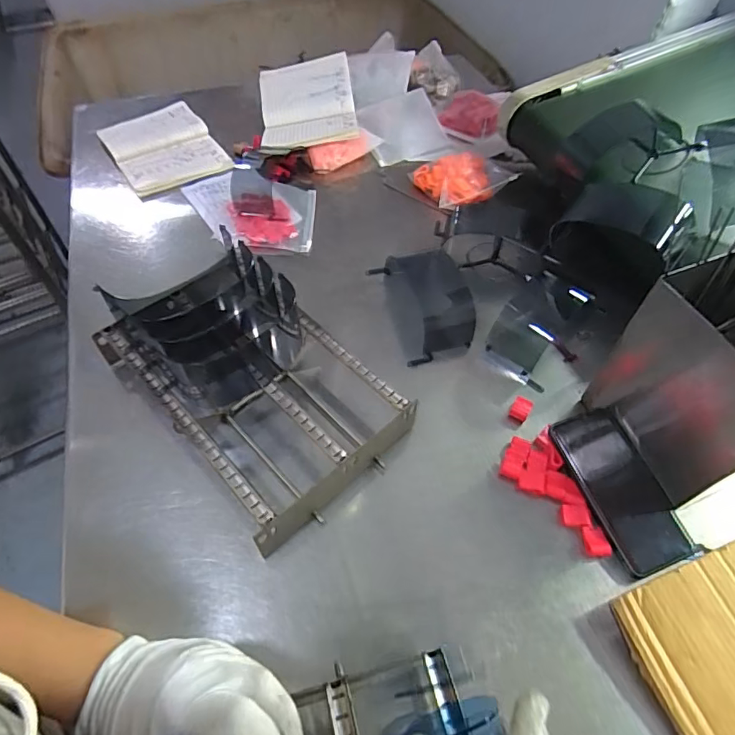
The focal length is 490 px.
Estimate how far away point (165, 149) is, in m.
0.840
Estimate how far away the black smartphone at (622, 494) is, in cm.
49.8
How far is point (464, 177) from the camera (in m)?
0.792
